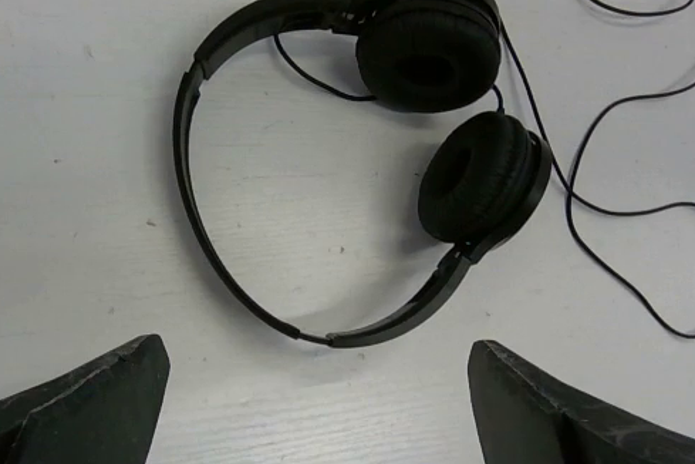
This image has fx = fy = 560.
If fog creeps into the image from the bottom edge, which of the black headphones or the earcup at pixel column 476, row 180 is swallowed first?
the earcup

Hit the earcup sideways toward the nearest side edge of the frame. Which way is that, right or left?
right

